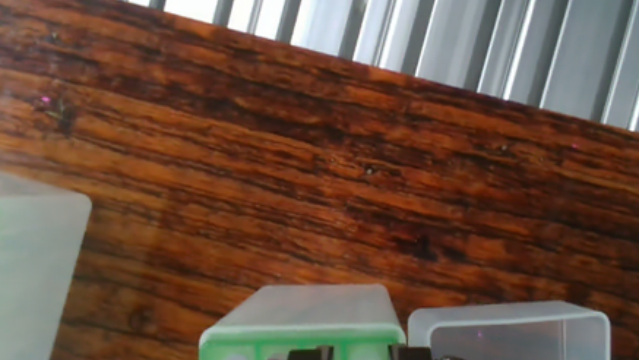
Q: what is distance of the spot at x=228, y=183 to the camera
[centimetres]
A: 41.6 cm
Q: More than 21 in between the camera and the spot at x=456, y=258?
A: no
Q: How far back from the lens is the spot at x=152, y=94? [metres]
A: 0.418 m
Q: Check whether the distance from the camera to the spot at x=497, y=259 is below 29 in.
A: yes
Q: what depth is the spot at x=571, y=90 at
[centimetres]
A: 40.2 cm
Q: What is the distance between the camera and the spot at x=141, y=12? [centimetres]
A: 41.8 cm
